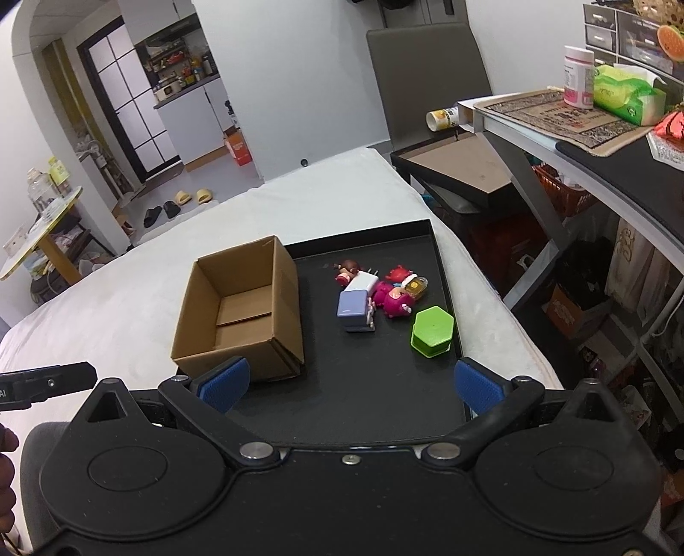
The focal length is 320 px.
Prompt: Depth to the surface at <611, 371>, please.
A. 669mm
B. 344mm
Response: A.

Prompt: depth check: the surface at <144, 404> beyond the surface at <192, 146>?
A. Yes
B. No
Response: B.

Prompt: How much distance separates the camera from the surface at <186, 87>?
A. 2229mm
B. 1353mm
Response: A.

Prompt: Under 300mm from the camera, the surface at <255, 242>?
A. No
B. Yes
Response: A.

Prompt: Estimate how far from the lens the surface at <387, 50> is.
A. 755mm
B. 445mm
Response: A.

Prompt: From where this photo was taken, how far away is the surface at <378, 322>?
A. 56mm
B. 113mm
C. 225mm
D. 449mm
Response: D.

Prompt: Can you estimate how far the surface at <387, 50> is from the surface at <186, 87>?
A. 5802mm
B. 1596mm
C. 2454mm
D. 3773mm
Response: C.

